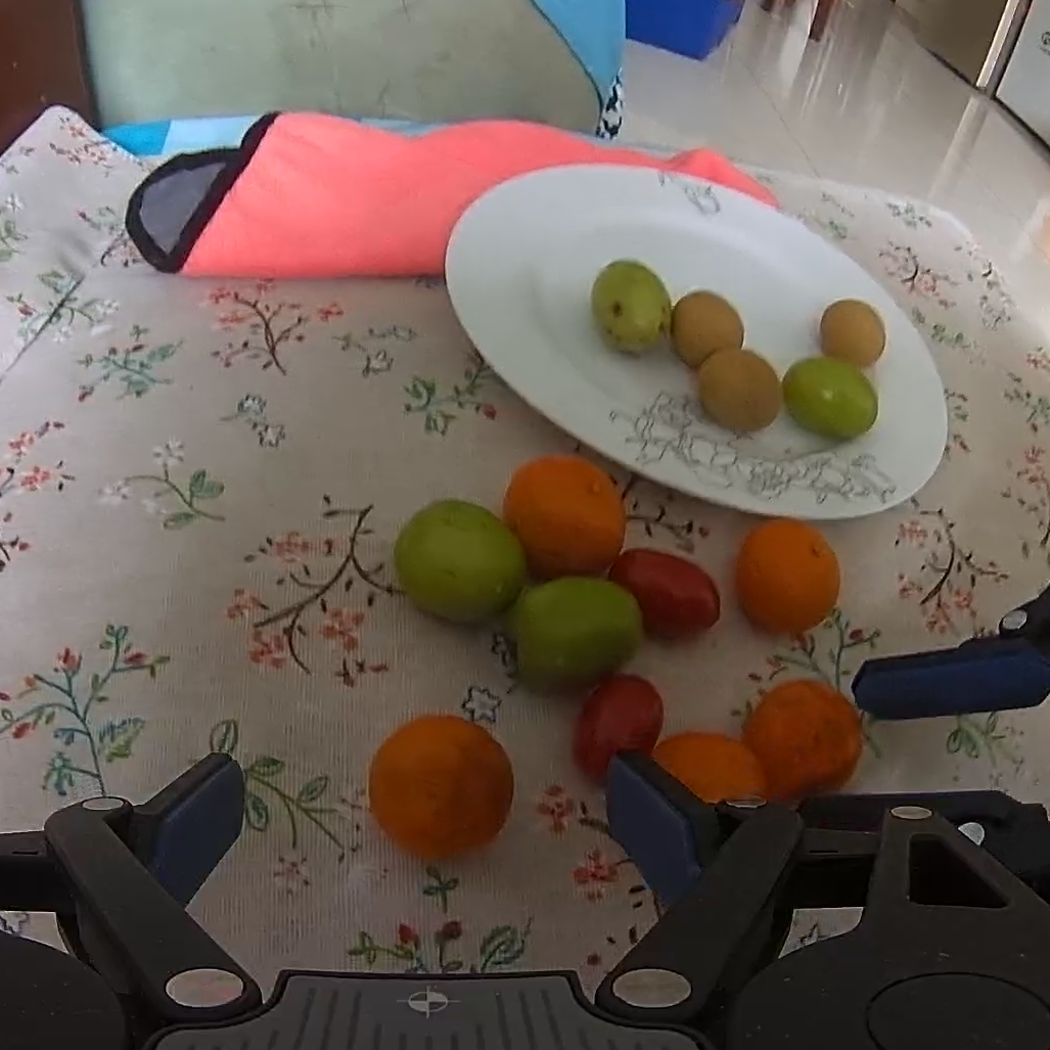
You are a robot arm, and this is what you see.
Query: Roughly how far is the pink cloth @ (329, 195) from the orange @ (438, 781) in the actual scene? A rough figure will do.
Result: 9 inches
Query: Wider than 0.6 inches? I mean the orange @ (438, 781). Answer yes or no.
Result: yes
